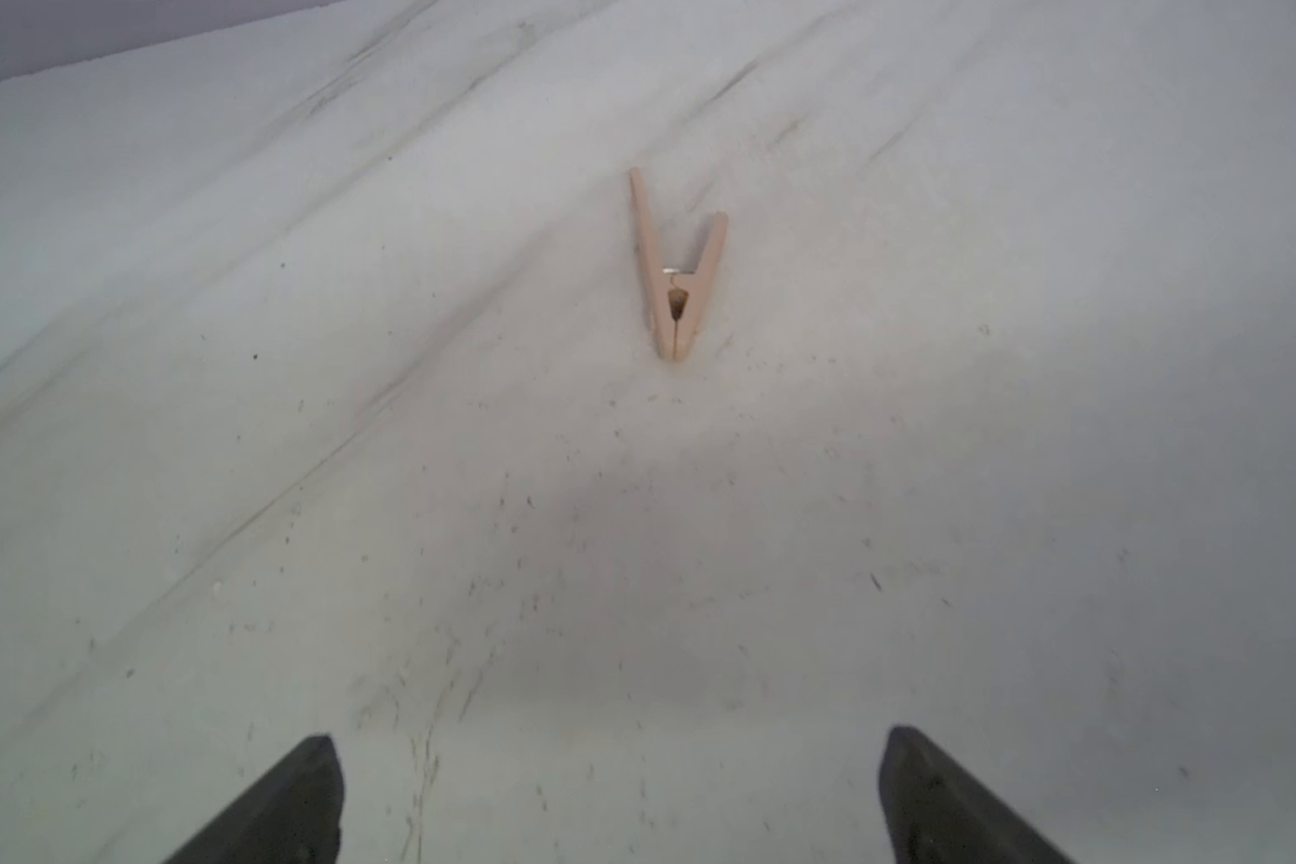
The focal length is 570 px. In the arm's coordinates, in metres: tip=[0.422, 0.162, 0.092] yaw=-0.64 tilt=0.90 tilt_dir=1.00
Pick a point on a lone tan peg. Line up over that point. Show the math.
Lone tan peg: pixel (676, 281)
Where the gripper would land: (631, 745)
Error right in the image ≈ 0.019 m
Error up in the image ≈ 0.140 m
Image right, in the arm's axes = (cos(yaw), sin(yaw)) = (cos(-0.64), sin(-0.64)) = (0.802, -0.597)
Image up, in the arm's axes = (-sin(yaw), cos(yaw)) = (0.597, 0.802)
Move = error right * image right + error up * image up = 0.019 * (0.802, -0.597) + 0.140 * (0.597, 0.802) = (0.099, 0.101) m
Target = tip + move = (0.422, 0.162) + (0.099, 0.101) = (0.521, 0.263) m
Length of the move = sqrt(0.099^2 + 0.101^2) = 0.141 m
Lined up to begin with (within 0.02 m)? 0.141 >= 0.02, so no
